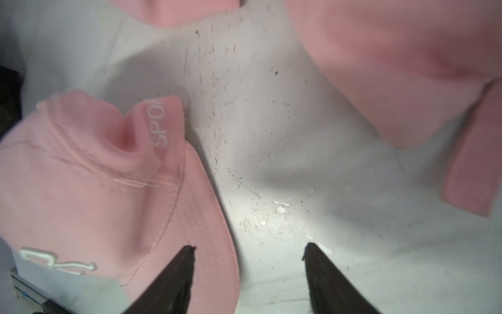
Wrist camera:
> The brim located at <197, 227> - right of the hand or not?
A: No B: Yes
A: No
> The pink cap located at <108, 197> - right of the hand or not?
A: No B: Yes
A: No
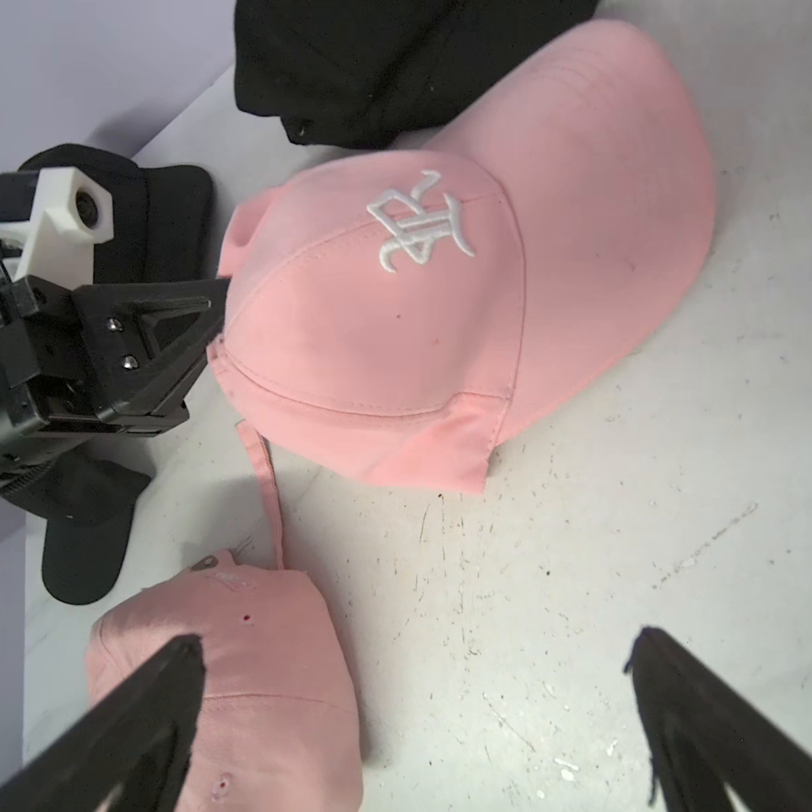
> The brim located at <584, 130> - right of the hand or not?
A: Yes B: No
A: Yes
> The pink cap located at <449, 277> - right of the hand or not?
A: Yes B: No
A: Yes
